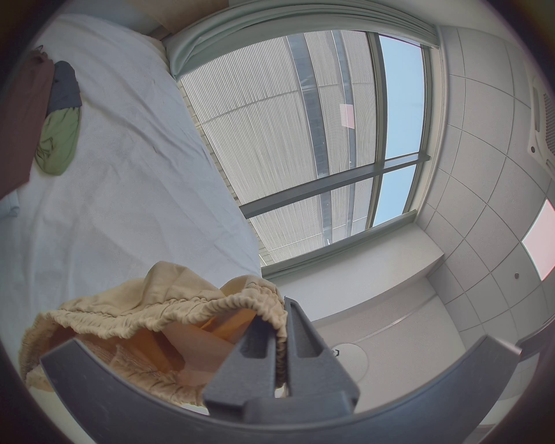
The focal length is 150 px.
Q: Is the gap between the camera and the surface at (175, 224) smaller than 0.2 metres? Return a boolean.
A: false
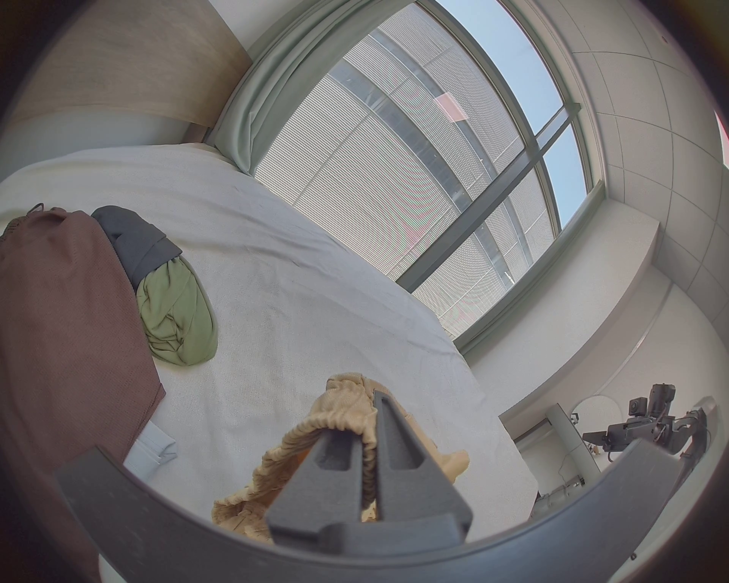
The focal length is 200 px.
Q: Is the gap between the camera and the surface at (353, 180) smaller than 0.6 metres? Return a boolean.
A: false
